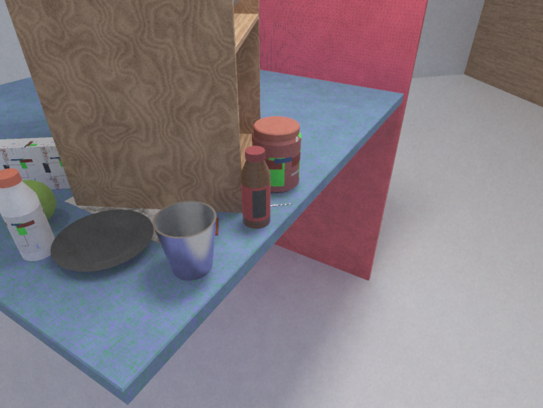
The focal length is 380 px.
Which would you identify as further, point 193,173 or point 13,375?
point 13,375

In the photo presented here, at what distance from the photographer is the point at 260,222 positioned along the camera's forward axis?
2.006 feet

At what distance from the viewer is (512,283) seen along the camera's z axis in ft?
5.348

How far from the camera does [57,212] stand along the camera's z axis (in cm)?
65.4

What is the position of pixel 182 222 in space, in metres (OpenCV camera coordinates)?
(-0.127, 0.027, 0.541)

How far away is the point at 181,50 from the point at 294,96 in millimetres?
686

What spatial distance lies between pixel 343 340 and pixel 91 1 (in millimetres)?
1286

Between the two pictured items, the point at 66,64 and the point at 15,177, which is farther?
the point at 66,64

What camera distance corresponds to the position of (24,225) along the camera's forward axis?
0.520 m

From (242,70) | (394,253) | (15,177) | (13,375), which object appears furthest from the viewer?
(394,253)

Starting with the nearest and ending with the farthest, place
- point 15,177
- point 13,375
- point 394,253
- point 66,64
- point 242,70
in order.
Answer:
point 15,177
point 66,64
point 242,70
point 13,375
point 394,253

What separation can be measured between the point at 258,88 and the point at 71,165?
421 millimetres

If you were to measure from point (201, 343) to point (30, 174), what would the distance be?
2.979 feet

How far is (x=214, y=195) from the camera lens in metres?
0.637

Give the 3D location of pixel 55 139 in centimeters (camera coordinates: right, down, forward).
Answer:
(-34.1, -10.3, 59.8)

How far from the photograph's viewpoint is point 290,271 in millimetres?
1685

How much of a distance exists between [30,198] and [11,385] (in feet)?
3.570

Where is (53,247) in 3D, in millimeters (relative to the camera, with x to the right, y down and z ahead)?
(-319, 64, 554)

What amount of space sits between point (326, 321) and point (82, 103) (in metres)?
1.191

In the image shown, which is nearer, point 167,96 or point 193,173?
point 167,96

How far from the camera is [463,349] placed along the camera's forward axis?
4.473ft

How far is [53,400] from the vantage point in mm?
1206

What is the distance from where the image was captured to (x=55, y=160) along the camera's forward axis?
68.2cm
